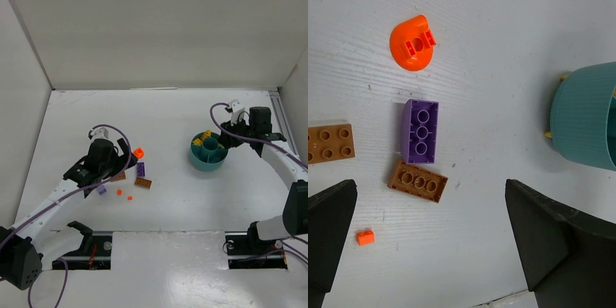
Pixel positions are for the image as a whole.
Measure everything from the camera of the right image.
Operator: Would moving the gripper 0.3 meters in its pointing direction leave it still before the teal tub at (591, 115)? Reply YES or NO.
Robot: NO
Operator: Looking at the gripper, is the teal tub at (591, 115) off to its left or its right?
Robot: It's right for the teal tub at (591, 115).
